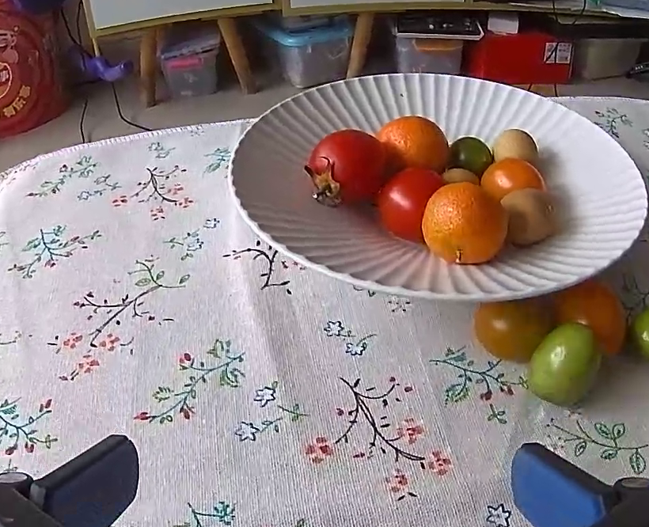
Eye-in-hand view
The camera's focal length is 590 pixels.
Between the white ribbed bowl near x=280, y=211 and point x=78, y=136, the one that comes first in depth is the white ribbed bowl near x=280, y=211.
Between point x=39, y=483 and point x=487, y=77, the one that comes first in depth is point x=39, y=483.
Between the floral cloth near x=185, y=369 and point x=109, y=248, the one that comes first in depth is the floral cloth near x=185, y=369.
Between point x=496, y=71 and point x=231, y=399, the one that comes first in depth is point x=231, y=399.
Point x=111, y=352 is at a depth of 246 mm.
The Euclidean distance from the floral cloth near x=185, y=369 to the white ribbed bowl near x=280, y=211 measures 81 mm.
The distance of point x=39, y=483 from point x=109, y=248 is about 219 mm.
